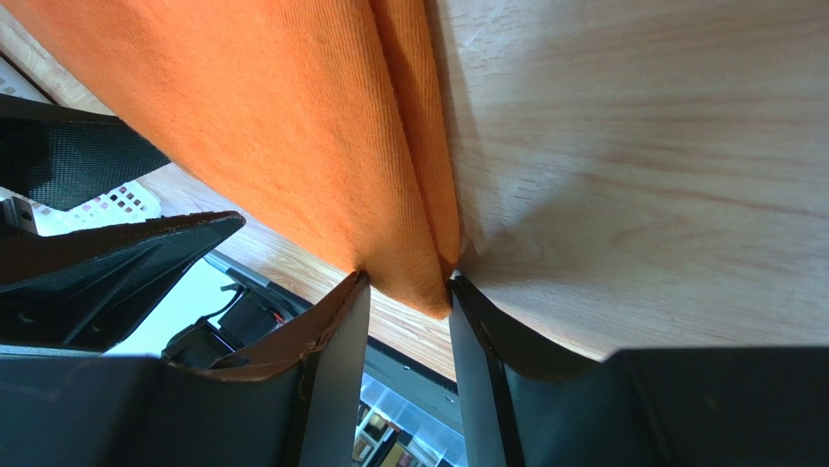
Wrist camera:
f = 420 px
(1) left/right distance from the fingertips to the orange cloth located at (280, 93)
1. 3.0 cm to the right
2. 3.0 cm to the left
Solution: 2.
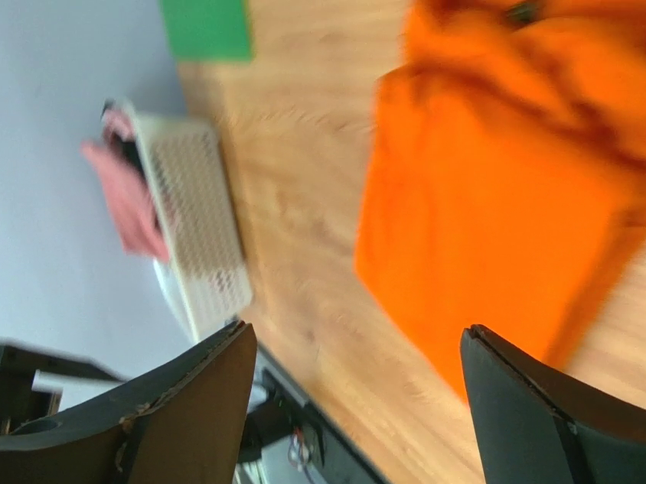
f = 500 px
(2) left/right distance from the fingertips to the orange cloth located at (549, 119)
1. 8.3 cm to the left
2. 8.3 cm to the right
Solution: 2.
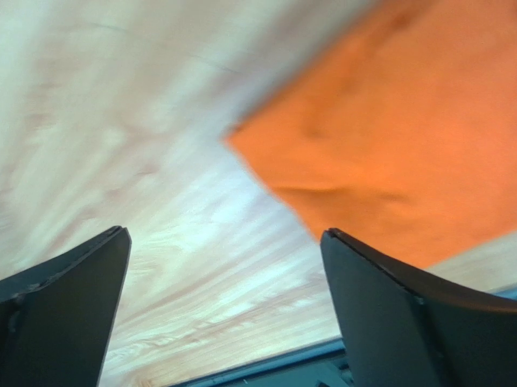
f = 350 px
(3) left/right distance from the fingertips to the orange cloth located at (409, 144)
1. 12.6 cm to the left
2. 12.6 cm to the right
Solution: 2.
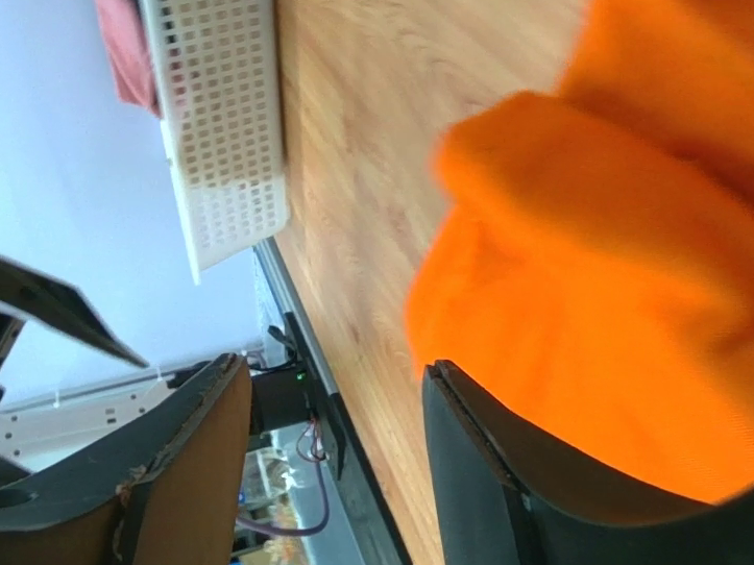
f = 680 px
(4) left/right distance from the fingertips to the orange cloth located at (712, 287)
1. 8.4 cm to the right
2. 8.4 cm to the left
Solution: 1.
